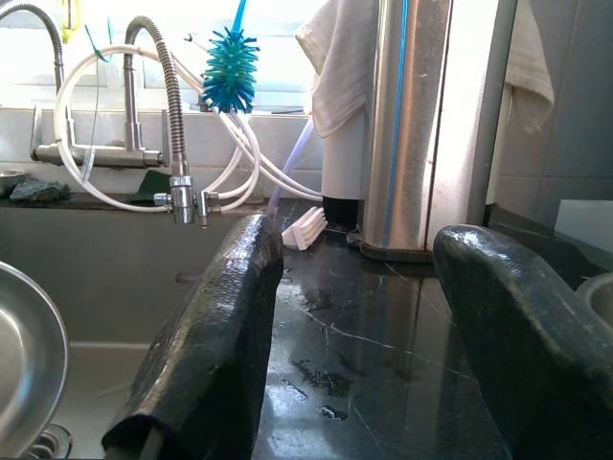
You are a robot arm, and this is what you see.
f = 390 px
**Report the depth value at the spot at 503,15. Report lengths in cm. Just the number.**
30.2

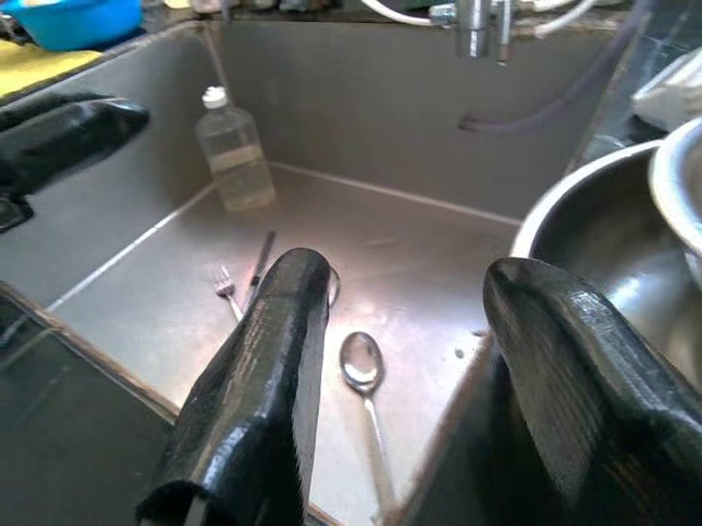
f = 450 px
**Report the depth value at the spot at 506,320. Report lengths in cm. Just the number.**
8.8

